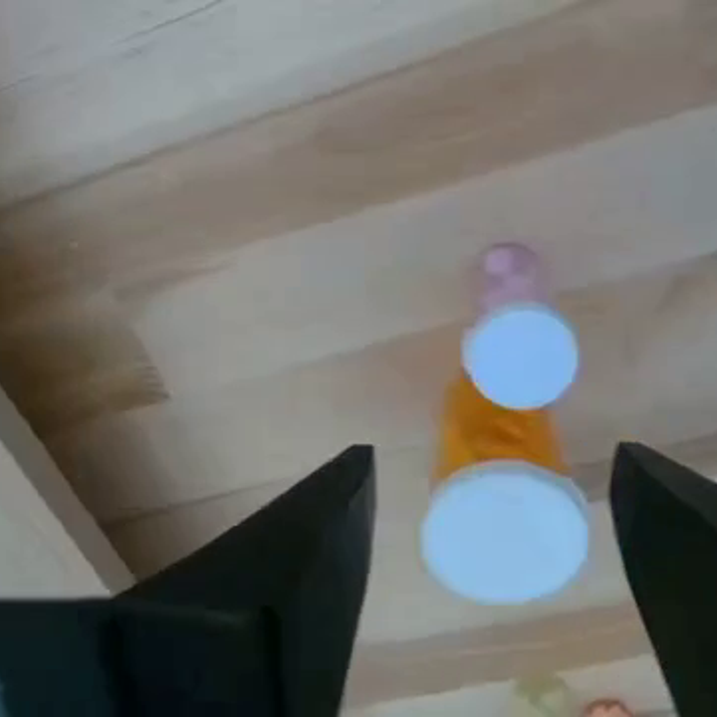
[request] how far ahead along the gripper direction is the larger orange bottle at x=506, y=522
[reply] 1.8 in
